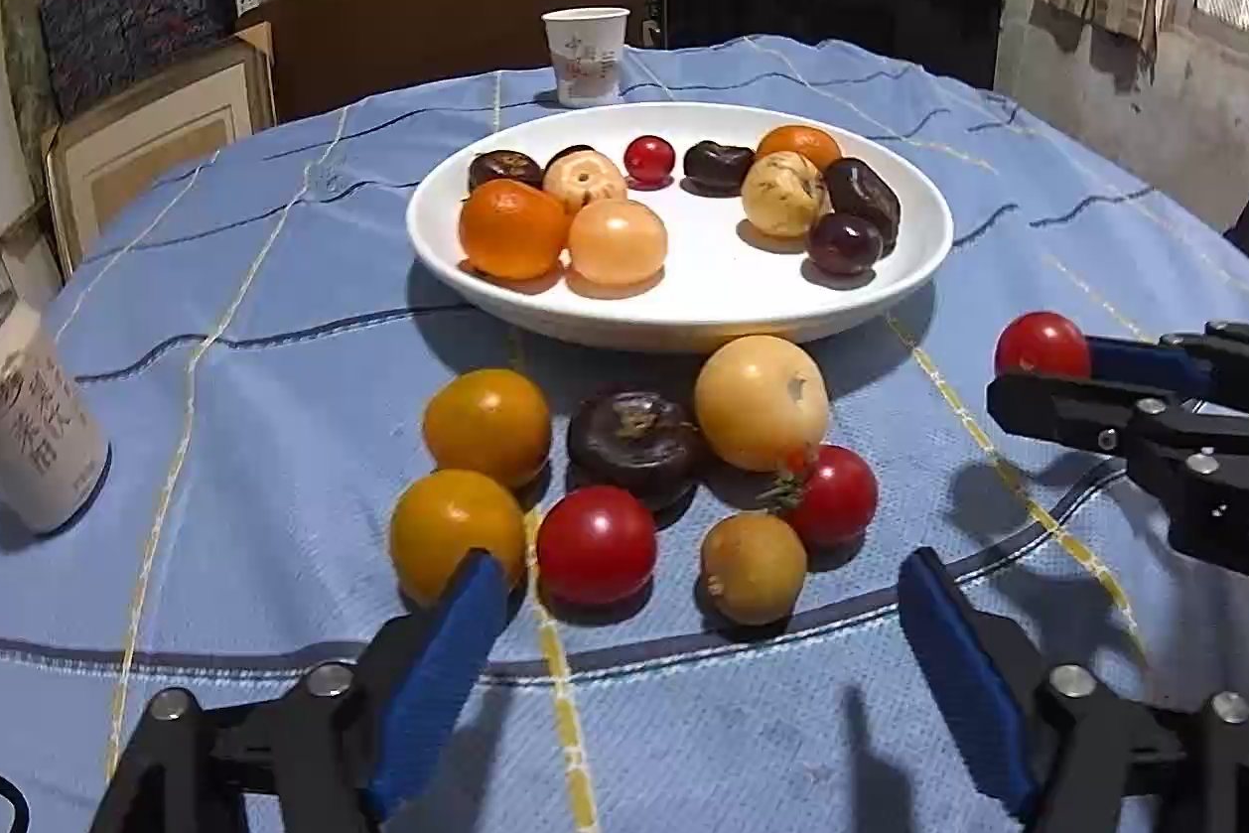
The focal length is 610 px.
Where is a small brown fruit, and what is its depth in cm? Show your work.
Location: (753, 568)
Endpoints: (752, 629), (756, 512)
Apparent size = √((756 − 752)² + (629 − 512)²) = 117 px
Real size ≈ 3.0 cm
Distance = focal length × real size ÷ apparent size = 610 × 3.0 ÷ 117 = 15.6 cm
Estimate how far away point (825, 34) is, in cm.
123.8
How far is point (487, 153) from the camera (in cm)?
29.2
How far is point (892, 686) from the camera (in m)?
0.140
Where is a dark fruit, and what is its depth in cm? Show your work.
Location: (633, 434)
Endpoints: (575, 417), (697, 471)
Apparent size = √((697 − 575)² + (471 − 417)²) = 133 px
Real size ≈ 3.9 cm
Distance = focal length × real size ÷ apparent size = 610 × 3.9 ÷ 133 = 17.9 cm
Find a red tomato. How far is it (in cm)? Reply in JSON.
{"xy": [1041, 346], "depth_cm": 15.0}
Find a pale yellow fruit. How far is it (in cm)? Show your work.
Location: (759, 401)
Endpoints: (757, 336), (766, 474)
Apparent size = √((766 − 757)² + (474 − 336)²) = 138 px
Real size ≈ 4.1 cm
Distance = focal length × real size ÷ apparent size = 610 × 4.1 ÷ 138 = 18.1 cm
